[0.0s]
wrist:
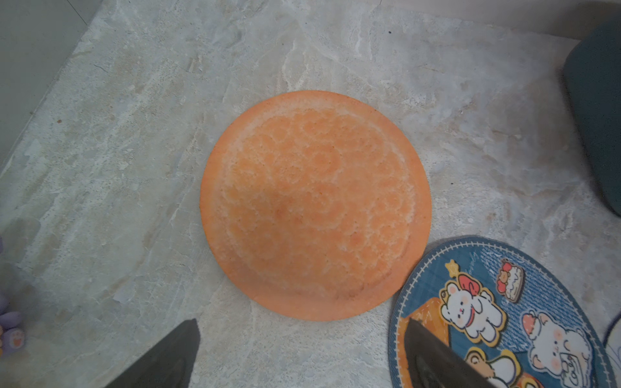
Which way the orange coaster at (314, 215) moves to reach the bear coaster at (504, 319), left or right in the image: right.
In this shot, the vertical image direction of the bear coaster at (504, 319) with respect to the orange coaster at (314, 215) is down.
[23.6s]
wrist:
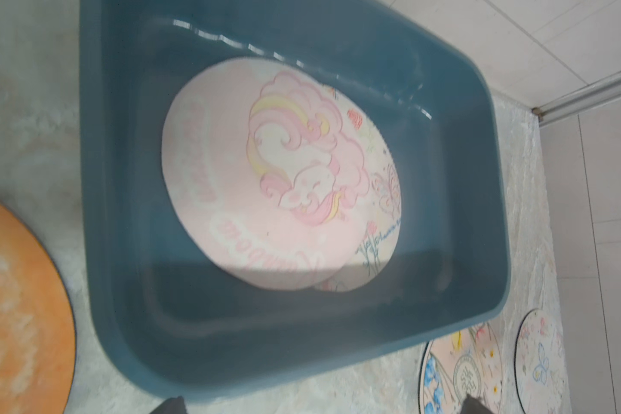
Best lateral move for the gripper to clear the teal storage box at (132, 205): right.
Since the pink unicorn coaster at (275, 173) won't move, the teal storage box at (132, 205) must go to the right in the image to meet it.
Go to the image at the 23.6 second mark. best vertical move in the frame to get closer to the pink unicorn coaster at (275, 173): up
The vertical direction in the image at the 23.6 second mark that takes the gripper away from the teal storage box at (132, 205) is down.
